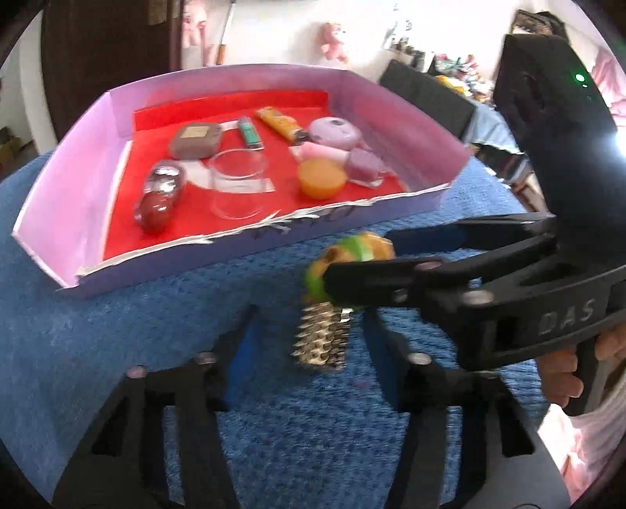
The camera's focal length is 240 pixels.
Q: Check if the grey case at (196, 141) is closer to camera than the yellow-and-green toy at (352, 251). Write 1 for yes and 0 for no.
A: 0
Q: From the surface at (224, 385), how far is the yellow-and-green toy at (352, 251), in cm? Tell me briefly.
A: That's roughly 8.1 cm.
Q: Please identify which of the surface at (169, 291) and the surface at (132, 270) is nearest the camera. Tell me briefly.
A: The surface at (132, 270), I think.
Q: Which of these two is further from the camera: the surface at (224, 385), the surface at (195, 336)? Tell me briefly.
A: The surface at (195, 336) is farther.
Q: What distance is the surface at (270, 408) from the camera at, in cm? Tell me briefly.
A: The camera is 9.6 cm from the surface at (270, 408).
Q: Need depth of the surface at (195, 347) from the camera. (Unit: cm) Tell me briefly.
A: Roughly 10.7 cm.
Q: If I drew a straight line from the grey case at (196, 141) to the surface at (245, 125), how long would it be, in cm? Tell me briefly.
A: Just about 6.5 cm.
